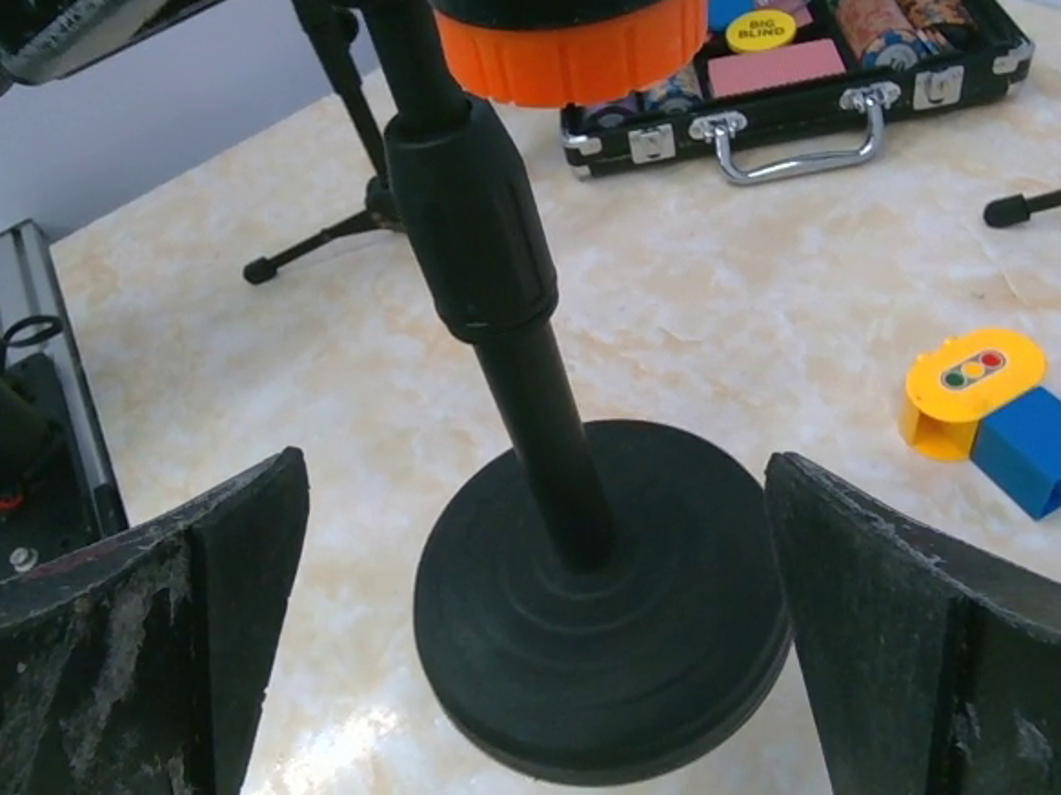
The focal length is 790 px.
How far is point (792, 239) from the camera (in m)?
0.469
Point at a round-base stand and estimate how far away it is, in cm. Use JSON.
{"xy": [603, 668], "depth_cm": 18.3}
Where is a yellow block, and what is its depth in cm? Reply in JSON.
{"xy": [989, 366], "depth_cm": 34.7}
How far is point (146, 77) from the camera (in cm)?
67.7
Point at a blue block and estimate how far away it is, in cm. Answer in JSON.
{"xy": [1041, 453], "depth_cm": 31.4}
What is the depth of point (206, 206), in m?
0.643
